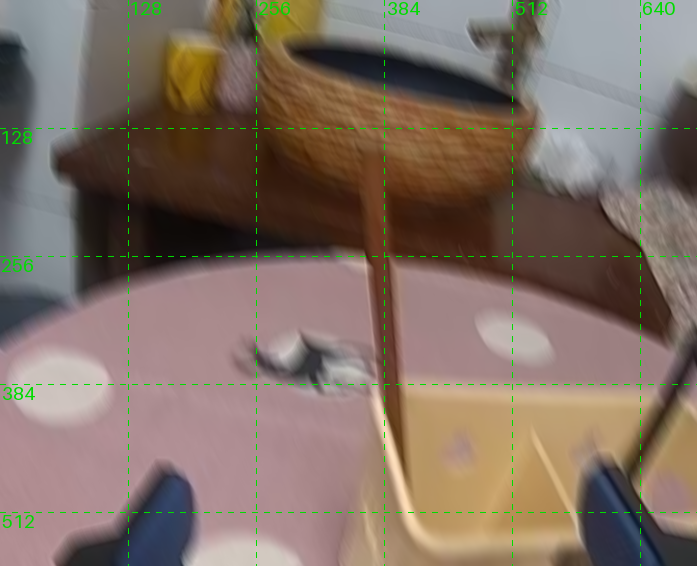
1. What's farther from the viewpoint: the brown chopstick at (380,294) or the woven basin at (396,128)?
The woven basin
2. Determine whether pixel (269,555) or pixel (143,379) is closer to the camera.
Pixel (269,555)
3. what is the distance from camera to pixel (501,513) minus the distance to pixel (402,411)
About 3.8 cm
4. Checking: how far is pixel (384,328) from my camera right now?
About 19.9 cm
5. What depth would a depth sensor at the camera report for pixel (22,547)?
About 28.0 cm
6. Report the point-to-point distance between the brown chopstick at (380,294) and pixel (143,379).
About 27.5 cm
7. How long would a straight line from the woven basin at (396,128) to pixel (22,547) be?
About 55.5 cm
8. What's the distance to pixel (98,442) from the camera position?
About 35.8 cm
